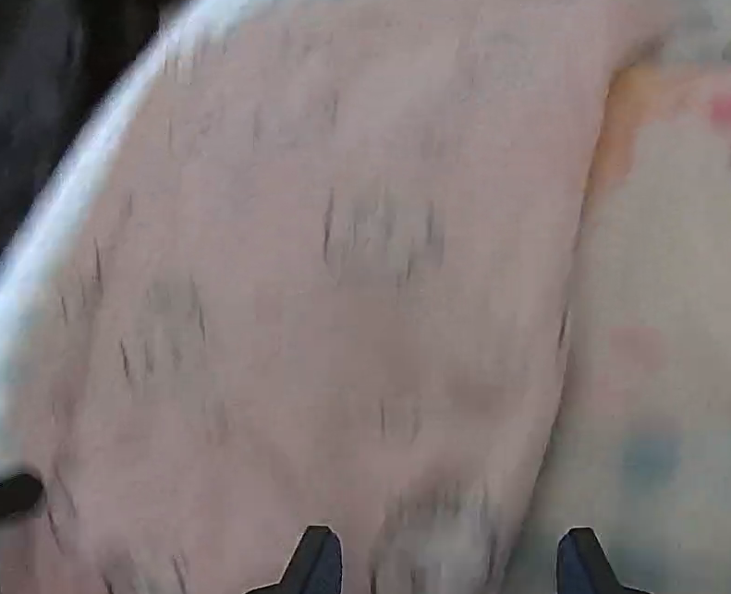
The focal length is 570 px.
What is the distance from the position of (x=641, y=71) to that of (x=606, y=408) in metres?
0.137

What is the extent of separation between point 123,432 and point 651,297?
16.9 cm

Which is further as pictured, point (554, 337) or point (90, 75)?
point (90, 75)

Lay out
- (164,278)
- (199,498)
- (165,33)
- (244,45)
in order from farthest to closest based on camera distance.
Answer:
(165,33) → (244,45) → (164,278) → (199,498)

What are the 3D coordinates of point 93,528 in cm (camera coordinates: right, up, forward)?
(-9.2, -7.1, 16.1)

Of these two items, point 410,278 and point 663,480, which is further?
point 410,278

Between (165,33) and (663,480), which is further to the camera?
(165,33)

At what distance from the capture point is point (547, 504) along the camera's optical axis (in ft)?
0.386

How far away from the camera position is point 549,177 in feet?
0.535

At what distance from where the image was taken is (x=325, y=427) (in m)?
0.147

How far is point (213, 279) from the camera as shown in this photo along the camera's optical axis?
0.200 m

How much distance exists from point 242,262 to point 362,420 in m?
0.082

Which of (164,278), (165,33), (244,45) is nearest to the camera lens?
(164,278)

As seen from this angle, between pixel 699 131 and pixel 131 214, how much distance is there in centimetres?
23.6

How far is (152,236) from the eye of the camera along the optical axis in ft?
0.764

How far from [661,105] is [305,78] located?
0.157m

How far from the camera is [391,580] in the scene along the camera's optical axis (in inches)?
4.64

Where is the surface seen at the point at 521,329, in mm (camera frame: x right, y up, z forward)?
(39, -8, 139)

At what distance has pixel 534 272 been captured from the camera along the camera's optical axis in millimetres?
147

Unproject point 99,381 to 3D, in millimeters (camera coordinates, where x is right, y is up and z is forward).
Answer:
(-102, -28, 198)

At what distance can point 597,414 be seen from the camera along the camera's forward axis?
12.4cm

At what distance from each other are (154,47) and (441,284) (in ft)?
1.250

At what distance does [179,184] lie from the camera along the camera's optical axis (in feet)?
0.811
